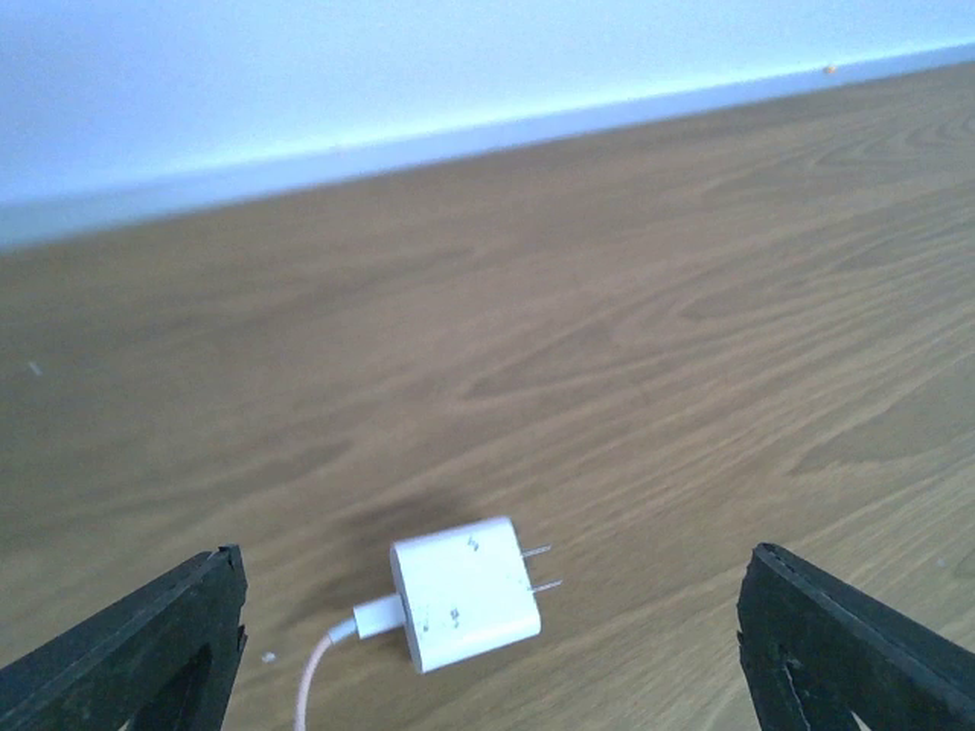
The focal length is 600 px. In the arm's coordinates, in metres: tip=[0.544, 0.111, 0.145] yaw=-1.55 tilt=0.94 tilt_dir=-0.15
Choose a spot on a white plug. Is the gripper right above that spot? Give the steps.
White plug: at (465, 594)
Spot straight below the gripper: (413, 632)
Error right in the image: about 0.017 m
Error up in the image: about 0.012 m
Image right, in the arm's axes = (cos(yaw), sin(yaw)) = (cos(-1.55), sin(-1.55)) = (0.021, -1.000)
Image up, in the arm's axes = (-sin(yaw), cos(yaw)) = (1.000, 0.021)
Move = error right * image right + error up * image up = 0.017 * (0.021, -1.000) + 0.012 * (1.000, 0.021) = (0.012, -0.017) m
Goal = tip + move = (0.544, 0.111) + (0.012, -0.017) = (0.556, 0.094) m
Distance to move = sqrt(0.012^2 + (-0.017)^2) = 0.021 m
Lined up (within 0.02 m)? 0.021 >= 0.02, so no
